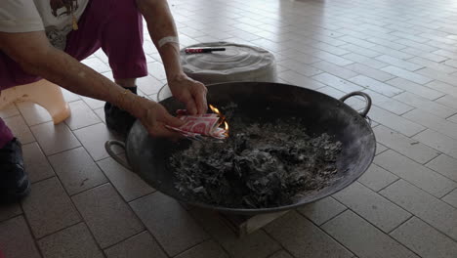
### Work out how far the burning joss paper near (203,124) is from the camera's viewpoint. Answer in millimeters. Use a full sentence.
Seen from the camera, the burning joss paper near (203,124) lies at a depth of 1254 millimeters.

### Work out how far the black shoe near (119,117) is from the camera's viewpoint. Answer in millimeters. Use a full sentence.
Seen from the camera, the black shoe near (119,117) lies at a depth of 1628 millimeters.

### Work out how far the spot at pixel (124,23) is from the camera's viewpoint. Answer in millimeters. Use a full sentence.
Seen from the camera, the spot at pixel (124,23) lies at a depth of 1530 millimeters.

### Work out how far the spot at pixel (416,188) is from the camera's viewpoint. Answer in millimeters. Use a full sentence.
Seen from the camera, the spot at pixel (416,188) lies at a depth of 1412 millimeters.

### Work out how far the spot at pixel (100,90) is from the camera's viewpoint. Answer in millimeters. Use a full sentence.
Seen from the camera, the spot at pixel (100,90) lies at a depth of 1205 millimeters.

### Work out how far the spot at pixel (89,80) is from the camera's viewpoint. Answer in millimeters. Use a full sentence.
Seen from the camera, the spot at pixel (89,80) lies at a depth of 1193 millimeters.

